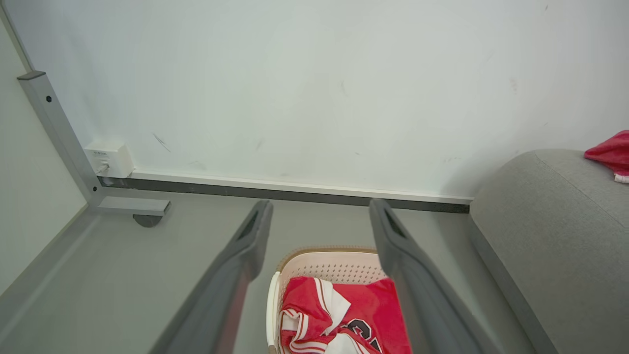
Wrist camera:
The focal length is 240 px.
point 123,74 depth (centimeters): 54.4
closer to viewer point 461,167 vs point 87,240: point 87,240
point 496,266 z distance from camera (centimeters): 59.2
distance point 496,266 to point 123,74 (centimeters): 102.0
viewer distance to point 420,282 (centimeters): 6.6
sensor-to-point 101,183 distance (centimeters): 70.1
est. distance point 101,183 to point 461,167 (centimeters): 109.8
depth at point 477,85 (centimeters): 58.3
